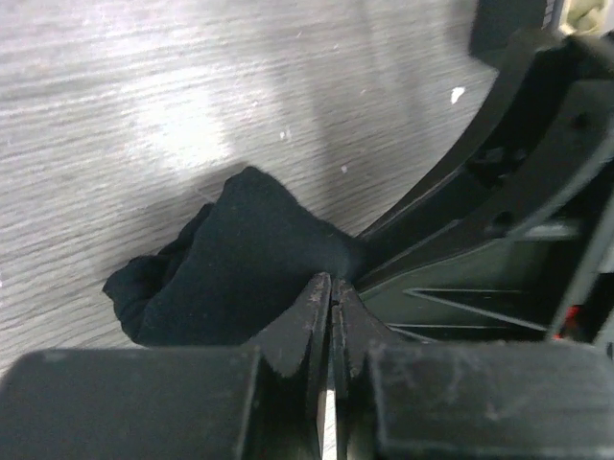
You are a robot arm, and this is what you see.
direct distance the point at (70, 42)–the point at (566, 430) (cm): 16.2
the point at (52, 262) depth (from camera) (cm): 14.5
depth of the point at (186, 64) (cm): 15.4
sensor-to-point at (489, 223) distance (cm): 11.9
the point at (73, 280) distance from viewpoint (cm): 14.8
the point at (279, 292) depth from viewpoint (cm): 13.9
